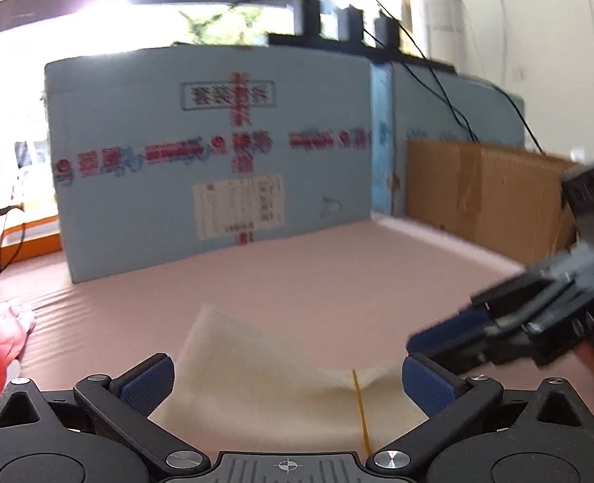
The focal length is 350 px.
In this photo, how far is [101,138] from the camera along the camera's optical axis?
0.356m

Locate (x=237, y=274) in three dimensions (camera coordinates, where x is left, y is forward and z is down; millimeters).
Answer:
(67, 397, 38)

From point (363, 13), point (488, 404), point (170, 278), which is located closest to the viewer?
point (488, 404)

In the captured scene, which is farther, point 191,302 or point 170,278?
point 170,278

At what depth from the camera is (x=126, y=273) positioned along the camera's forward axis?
404mm

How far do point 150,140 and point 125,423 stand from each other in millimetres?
386

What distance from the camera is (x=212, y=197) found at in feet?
1.474

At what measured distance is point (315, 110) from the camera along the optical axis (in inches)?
19.33

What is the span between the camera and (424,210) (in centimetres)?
57.8

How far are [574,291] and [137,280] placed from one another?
1.345ft

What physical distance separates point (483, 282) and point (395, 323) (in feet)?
0.474

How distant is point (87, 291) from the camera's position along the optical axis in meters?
0.358

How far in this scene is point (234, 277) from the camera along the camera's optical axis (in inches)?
15.34

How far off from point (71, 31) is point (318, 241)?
3440 millimetres

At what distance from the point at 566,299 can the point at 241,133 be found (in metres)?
0.412

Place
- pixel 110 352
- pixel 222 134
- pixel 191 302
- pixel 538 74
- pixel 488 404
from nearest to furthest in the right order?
pixel 488 404 → pixel 110 352 → pixel 191 302 → pixel 222 134 → pixel 538 74

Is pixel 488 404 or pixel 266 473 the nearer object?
pixel 266 473

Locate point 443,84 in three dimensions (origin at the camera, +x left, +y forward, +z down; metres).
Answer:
(-0.280, 0.591, -0.306)

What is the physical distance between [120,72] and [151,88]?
4.4 cm

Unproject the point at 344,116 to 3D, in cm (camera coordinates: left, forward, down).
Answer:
(-7.4, 51.8, -19.3)

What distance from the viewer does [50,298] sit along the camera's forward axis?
339 mm

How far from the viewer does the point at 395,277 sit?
0.382 metres

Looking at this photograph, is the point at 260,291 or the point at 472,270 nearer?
the point at 260,291
